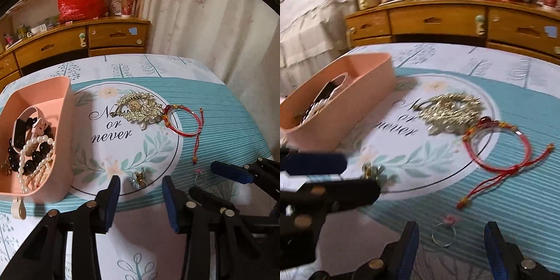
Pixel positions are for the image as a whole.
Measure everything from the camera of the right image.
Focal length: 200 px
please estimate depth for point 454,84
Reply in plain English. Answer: From where the picture was taken, point 454,84 is about 25.9 cm away.
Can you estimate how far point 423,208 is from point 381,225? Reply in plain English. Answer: The real-world distance between point 381,225 and point 423,208 is approximately 3.5 cm.
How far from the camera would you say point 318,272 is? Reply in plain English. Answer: The depth of point 318,272 is 6.4 cm.
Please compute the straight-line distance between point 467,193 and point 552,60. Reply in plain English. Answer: The real-world distance between point 467,193 and point 552,60 is approximately 77.5 cm.
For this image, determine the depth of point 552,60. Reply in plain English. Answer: Measured from the camera, point 552,60 is 61.9 cm away.
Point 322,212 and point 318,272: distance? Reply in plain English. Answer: As the crow flies, point 322,212 to point 318,272 is 2.9 cm.
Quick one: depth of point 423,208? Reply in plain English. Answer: From where the picture was taken, point 423,208 is about 14.2 cm away.
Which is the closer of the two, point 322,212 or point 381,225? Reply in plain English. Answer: The nearer to the camera, of point 322,212 and point 381,225, is point 322,212.
